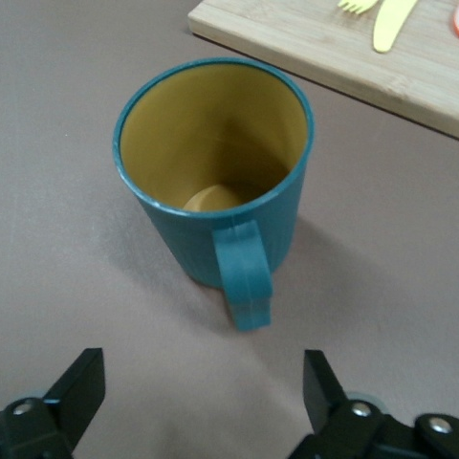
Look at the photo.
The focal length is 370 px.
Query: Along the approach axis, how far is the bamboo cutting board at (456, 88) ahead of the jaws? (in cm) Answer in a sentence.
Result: The fingertips would draw even with the bamboo cutting board at (456, 88) after a forward move of 10.0 cm.
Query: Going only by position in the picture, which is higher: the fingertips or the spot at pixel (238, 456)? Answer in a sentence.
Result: In the picture, the fingertips appear higher than the spot at pixel (238, 456).
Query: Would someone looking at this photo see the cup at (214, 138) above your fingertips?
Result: Yes.
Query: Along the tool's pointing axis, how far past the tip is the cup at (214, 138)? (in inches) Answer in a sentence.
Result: Moving straight along its axis, the tool tip reaches the level of the cup at (214, 138) after 2.1 in.
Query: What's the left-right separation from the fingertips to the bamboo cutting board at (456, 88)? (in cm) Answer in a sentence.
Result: In the left-right direction, the bamboo cutting board at (456, 88) is displaced from the claw by 16.7 cm to the right.
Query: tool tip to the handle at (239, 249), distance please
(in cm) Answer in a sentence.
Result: The Euclidean distance from the gripper fingertips to the handle at (239, 249) is 6.5 cm.
